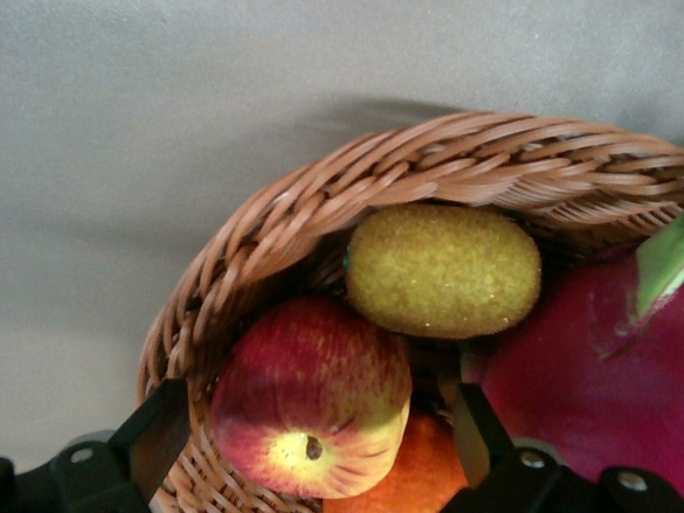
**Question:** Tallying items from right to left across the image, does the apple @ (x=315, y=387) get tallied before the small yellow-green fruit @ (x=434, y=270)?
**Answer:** No

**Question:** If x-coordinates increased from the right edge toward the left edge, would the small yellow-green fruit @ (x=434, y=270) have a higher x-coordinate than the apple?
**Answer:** No

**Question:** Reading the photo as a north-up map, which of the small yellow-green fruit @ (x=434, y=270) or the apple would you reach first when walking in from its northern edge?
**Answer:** The small yellow-green fruit

